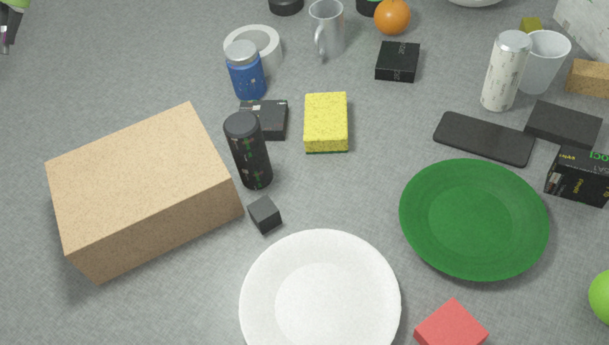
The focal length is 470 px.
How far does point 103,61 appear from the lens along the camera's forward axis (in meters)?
1.013

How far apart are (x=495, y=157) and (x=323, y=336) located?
385 mm

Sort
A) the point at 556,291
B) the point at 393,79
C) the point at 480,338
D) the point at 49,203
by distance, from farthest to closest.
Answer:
the point at 393,79 → the point at 49,203 → the point at 556,291 → the point at 480,338

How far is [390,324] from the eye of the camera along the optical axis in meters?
0.593

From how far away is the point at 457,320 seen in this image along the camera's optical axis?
1.880ft

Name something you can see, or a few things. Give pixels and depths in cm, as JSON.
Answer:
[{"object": "plate", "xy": [474, 219], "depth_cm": 68.4}, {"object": "can", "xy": [248, 149], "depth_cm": 68.0}, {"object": "mug", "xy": [327, 29], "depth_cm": 88.0}]

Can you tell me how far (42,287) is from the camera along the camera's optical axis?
27.45 inches

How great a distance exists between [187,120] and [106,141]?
127 millimetres

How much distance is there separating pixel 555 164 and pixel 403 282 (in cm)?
27.3

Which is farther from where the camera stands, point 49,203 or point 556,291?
point 49,203

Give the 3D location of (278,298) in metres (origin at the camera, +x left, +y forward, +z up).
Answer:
(0.036, 0.644, -0.172)

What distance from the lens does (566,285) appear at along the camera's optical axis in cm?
61.6

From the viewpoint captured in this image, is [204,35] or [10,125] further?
[204,35]

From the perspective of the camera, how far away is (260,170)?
72.4 centimetres

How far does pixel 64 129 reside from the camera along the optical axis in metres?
0.898

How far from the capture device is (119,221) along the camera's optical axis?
2.091ft

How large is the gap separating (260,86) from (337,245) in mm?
350

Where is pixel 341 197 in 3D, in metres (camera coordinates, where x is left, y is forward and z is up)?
(-0.058, 0.737, -0.039)
